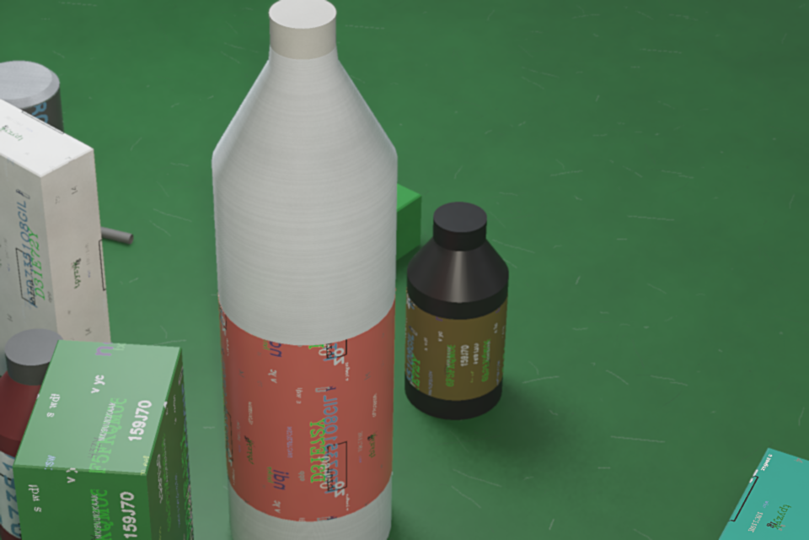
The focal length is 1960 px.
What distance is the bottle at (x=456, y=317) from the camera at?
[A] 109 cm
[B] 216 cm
[A]

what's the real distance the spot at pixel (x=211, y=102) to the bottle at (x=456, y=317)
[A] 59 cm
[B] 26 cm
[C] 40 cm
[C]

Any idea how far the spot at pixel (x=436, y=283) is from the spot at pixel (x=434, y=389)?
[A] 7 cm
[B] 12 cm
[A]

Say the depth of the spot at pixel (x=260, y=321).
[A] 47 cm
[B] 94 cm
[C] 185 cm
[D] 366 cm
[B]

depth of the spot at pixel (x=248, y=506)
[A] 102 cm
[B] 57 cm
[A]

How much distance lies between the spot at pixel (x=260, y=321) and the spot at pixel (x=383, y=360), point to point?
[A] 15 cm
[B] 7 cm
[B]

